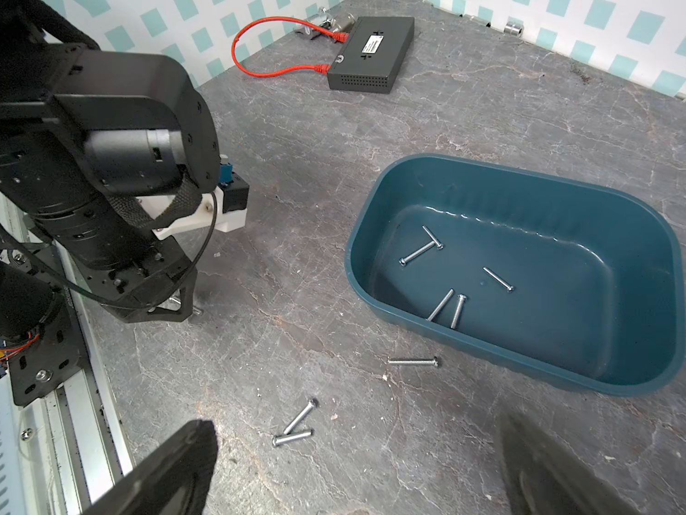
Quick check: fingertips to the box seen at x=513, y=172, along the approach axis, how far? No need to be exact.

24 cm

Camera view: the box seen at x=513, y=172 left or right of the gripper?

right

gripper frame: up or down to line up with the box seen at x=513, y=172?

up

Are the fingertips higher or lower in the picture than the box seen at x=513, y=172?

lower

